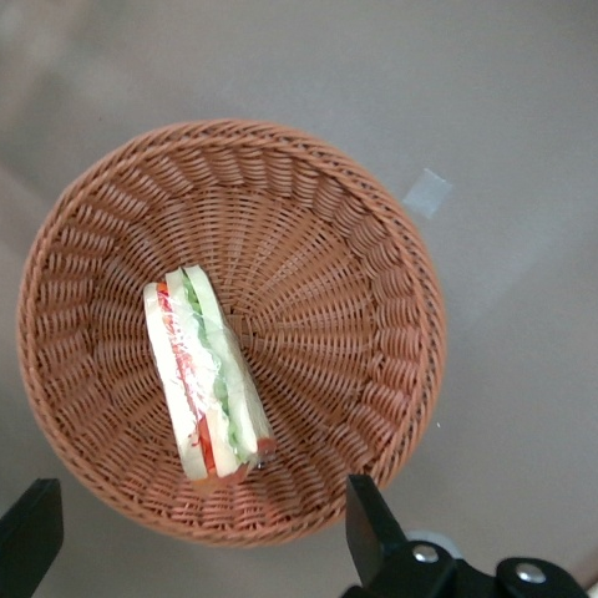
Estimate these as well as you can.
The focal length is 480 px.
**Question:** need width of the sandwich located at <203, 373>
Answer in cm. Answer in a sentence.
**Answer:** A gripper closing on the sandwich located at <203, 373> needs an opening of about 5.2 centimeters.

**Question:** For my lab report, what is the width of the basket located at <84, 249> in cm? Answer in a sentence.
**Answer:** The physical width of the basket located at <84, 249> comes out to 29.1 centimeters.

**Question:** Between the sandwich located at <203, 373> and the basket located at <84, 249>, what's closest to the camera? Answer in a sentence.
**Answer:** In this photo, of the sandwich located at <203, 373> and the basket located at <84, 249>, the one closer to the camera is the sandwich.

